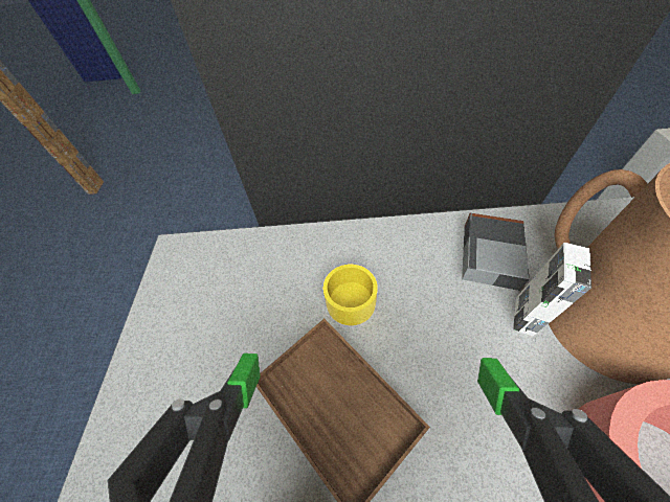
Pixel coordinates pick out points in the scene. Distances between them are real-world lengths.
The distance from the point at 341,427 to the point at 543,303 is 7 in.
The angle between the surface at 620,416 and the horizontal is 0 deg.
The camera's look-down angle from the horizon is 53 deg.
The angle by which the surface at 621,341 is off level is 89 deg.
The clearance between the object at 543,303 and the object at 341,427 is 4 in.
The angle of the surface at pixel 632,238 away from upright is 1 deg.
